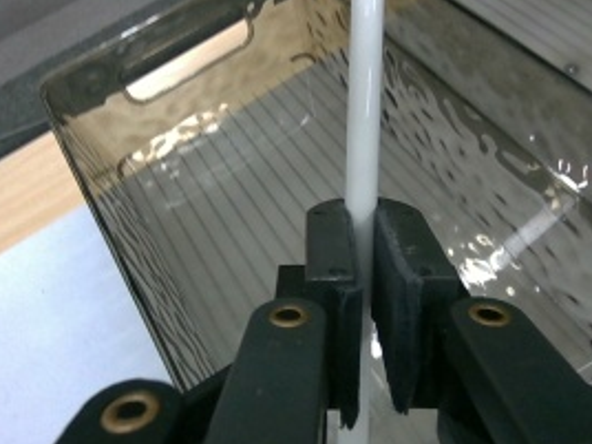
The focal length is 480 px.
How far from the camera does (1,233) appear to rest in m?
0.324

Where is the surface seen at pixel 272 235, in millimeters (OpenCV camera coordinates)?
(-12, 7, 262)

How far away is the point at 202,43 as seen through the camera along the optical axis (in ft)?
0.902

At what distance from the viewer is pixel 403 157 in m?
0.269

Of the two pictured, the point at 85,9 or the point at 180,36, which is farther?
the point at 85,9

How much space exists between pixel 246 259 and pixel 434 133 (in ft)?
0.383

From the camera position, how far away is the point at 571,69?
10.93 inches

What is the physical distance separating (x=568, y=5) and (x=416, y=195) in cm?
17.6

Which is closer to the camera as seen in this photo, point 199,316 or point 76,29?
point 199,316

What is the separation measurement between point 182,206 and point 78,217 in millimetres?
70

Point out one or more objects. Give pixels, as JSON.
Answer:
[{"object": "white stick", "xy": [365, 85]}]

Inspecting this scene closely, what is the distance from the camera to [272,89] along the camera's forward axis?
0.312 meters

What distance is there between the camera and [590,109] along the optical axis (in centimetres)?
18.4

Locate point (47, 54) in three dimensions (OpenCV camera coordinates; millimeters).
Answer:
(-739, -502, 1442)

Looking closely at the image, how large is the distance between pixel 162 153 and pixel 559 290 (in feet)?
0.772

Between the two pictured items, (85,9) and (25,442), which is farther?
(85,9)

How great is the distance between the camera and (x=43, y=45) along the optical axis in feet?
4.800

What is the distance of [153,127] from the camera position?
307 millimetres
